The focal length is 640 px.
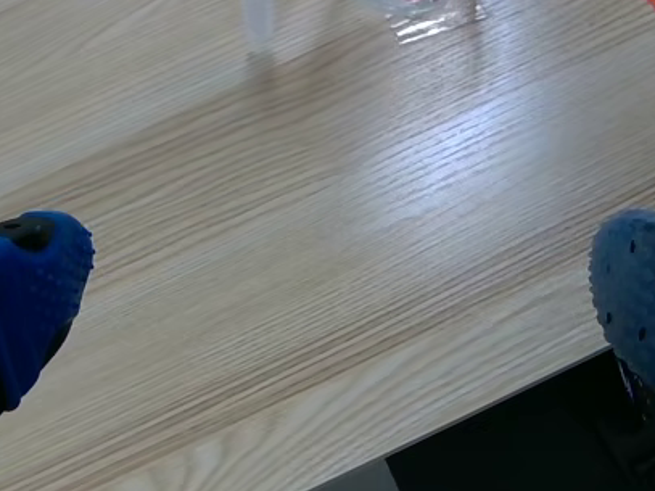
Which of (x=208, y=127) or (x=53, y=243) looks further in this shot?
(x=208, y=127)

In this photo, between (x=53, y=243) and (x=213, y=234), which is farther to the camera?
(x=213, y=234)

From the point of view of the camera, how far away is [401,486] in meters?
0.47

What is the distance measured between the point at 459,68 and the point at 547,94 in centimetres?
4.4

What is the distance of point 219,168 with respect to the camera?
0.31 meters

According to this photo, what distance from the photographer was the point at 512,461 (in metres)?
0.46

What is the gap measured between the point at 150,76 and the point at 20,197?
96 millimetres

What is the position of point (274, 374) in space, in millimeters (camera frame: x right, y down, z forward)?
(-23, 55, 273)

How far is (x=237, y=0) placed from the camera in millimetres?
353

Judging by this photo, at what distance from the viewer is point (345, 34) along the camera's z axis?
33.3cm

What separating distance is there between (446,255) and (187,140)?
0.14 m

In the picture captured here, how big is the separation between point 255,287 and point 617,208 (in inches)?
6.36

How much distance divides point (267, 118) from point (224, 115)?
0.94 inches

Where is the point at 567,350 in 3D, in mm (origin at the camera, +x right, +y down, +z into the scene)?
(95, 42, 260)

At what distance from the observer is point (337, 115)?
1.034 ft

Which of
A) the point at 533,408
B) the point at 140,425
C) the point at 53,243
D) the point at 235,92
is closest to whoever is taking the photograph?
the point at 53,243

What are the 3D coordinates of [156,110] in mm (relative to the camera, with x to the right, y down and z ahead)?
(-92, -73, 333)

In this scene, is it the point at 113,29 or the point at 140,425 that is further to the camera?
the point at 113,29

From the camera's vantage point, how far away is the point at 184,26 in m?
0.35

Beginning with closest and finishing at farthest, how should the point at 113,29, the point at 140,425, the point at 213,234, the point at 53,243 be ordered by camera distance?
1. the point at 53,243
2. the point at 140,425
3. the point at 213,234
4. the point at 113,29

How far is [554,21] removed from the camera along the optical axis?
31.6 cm

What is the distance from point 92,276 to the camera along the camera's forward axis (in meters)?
0.30

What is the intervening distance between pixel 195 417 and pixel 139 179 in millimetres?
124
